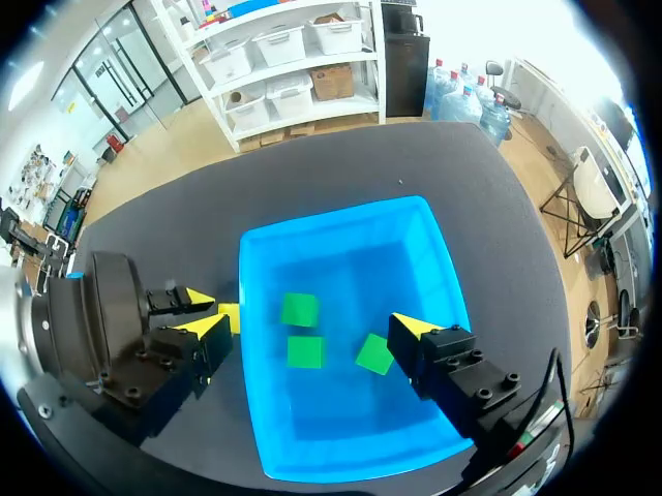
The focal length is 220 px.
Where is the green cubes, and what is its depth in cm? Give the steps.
Position in the image: (302, 308)
Edges: (283, 309), (318, 311)
Span in pixels = √((318 - 283)² + (311 - 309)²) = 35 px
Actual span ≈ 3.2 cm
Distance from the camera = focal length · actual span / span in pixels = 220 · 3.2 / 35 = 20.1 cm
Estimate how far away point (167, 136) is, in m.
2.09
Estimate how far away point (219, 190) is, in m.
0.33
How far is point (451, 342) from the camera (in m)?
0.06
